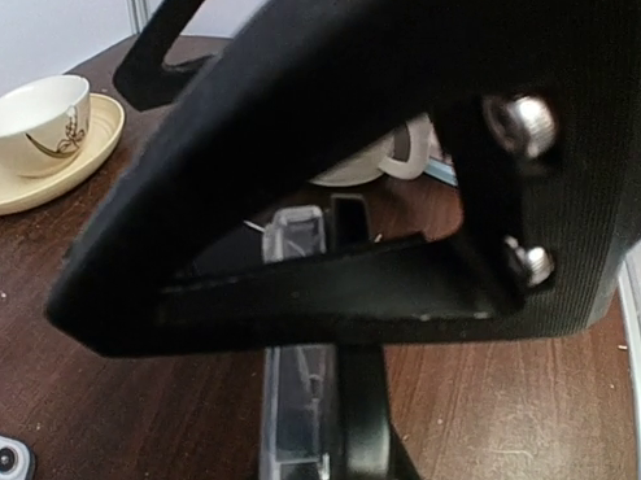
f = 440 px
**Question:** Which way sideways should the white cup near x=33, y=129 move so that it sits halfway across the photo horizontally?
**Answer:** right

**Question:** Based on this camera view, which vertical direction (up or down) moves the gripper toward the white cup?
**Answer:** up

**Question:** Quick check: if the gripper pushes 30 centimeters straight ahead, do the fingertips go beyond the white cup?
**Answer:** yes

